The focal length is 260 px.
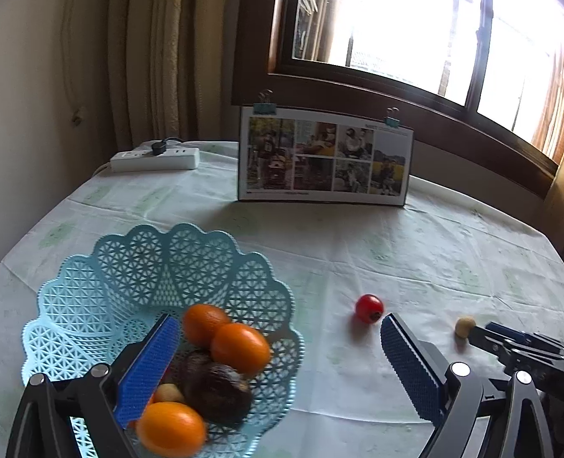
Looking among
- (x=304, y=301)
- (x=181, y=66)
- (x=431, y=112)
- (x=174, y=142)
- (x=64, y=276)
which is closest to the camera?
(x=64, y=276)

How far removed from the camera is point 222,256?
0.728ft

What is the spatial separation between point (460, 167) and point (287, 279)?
78.8 cm

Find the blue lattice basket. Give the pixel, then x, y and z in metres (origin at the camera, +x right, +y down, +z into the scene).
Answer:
(84, 302), at (-0.178, 0.063, 0.174)

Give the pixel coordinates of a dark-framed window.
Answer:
(427,47)

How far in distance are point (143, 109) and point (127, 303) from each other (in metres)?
0.691

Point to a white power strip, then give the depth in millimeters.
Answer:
(155,159), 433 millimeters

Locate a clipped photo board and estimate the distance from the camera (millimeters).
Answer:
[324, 160], 378 millimeters

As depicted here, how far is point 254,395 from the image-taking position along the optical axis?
0.142 m

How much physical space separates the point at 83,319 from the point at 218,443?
0.515 feet

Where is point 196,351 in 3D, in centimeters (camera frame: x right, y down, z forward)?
(-6.3, 8.9, 16.6)

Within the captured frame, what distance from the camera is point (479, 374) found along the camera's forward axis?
17.3 cm

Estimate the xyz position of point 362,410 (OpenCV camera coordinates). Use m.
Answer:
(0.064, 0.141, 0.157)

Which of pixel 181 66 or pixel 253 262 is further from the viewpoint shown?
pixel 181 66

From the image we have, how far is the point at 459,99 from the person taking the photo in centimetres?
71.4

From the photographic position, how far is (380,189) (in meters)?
0.411

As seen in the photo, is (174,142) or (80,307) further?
(174,142)

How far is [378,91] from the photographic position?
734mm

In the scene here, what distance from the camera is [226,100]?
75.5cm

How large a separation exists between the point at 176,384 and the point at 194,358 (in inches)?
0.96

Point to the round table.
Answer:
(406, 243)

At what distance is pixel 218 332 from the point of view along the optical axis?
0.156 metres
